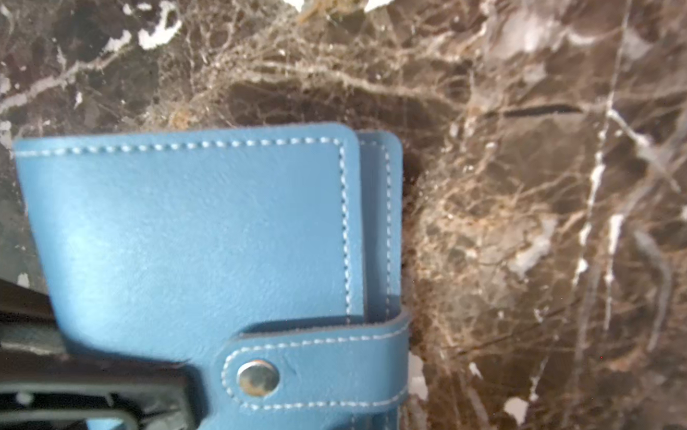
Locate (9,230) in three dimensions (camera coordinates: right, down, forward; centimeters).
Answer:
(-16.0, 0.8, 17.1)

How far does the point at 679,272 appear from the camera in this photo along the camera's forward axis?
0.078m

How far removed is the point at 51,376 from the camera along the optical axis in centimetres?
7.4

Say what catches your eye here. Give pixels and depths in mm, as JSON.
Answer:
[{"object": "card holder", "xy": [200, 240], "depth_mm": 76}]

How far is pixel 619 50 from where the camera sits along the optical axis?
8.7 centimetres

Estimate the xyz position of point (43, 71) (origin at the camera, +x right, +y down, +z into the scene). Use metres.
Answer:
(-0.134, -0.059, 0.167)

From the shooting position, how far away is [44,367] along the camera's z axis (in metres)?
0.075

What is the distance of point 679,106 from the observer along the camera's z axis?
0.266 ft

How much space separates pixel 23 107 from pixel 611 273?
237 millimetres

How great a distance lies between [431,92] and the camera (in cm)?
10.2

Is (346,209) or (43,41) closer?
(346,209)

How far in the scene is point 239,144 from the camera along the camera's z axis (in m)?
0.074

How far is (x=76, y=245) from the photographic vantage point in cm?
7.5

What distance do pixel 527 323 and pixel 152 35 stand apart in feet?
0.522

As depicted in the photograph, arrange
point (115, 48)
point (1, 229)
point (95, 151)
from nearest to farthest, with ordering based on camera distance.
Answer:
1. point (95, 151)
2. point (115, 48)
3. point (1, 229)

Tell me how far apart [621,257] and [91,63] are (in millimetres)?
197

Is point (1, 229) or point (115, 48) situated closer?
point (115, 48)
